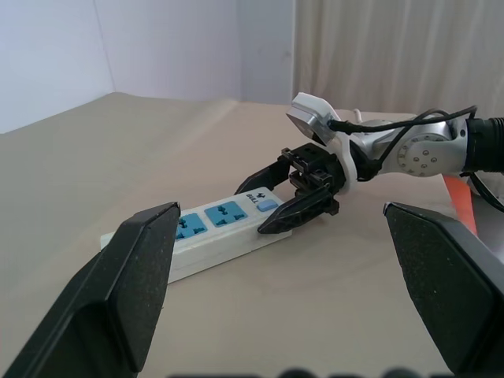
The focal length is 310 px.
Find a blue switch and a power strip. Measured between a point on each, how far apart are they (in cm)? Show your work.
Blue switch: pixel (266, 205), depth ≈ 31.7 cm
Power strip: pixel (216, 231), depth ≈ 29.2 cm
Offset across the image ≈ 5.4 cm
Depth offset = 31.7 - 29.2 = 2.5 cm
Distance = √(offset across the image² + depth offset²) = √(5.4² + 2.5²) = 6.0 cm
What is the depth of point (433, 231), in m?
0.076
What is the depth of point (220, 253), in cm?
29.4
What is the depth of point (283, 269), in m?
0.290
